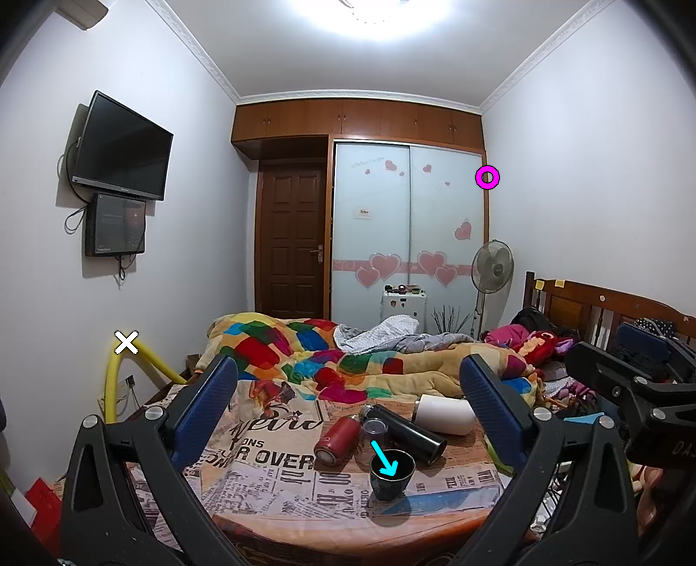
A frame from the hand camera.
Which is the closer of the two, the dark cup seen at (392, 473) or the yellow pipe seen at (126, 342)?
dark cup
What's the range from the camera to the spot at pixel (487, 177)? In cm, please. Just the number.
226.8
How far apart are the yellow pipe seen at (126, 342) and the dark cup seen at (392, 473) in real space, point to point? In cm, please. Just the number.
138.9
